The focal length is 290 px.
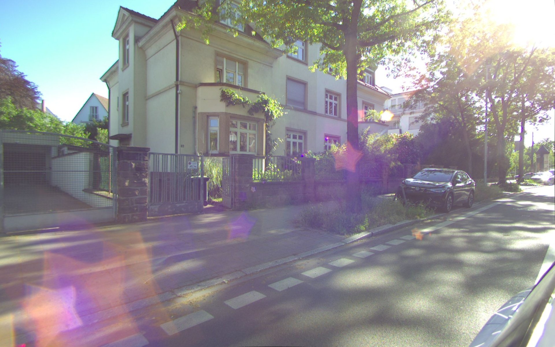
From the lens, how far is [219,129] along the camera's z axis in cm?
1340

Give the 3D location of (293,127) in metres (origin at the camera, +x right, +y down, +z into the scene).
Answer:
(1.27, -2.61, 18.33)

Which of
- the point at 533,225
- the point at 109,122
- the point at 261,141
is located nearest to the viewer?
the point at 533,225

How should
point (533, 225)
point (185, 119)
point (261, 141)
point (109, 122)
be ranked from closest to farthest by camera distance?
point (533, 225)
point (185, 119)
point (261, 141)
point (109, 122)

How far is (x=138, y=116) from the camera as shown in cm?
1603

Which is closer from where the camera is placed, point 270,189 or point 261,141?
point 270,189

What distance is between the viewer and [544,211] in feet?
35.5

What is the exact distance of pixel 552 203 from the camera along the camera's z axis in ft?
44.0

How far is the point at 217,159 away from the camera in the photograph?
43.9 feet

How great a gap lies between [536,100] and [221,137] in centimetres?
3616

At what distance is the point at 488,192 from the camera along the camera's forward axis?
15.2 meters

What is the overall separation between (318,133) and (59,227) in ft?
53.5

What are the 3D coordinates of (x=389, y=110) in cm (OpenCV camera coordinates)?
(1707, -852, 4218)

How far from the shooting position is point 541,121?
3239cm

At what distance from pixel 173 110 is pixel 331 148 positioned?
1006cm

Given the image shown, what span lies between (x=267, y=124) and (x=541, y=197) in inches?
632

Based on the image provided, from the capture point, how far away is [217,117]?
13592mm

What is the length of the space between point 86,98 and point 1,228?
56.9 m

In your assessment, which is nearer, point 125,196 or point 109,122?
point 125,196

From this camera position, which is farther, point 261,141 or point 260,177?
point 261,141

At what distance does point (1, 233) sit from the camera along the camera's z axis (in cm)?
557

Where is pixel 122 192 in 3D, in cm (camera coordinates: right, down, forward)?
(-365, 52, 695)

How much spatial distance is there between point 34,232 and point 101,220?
122 cm
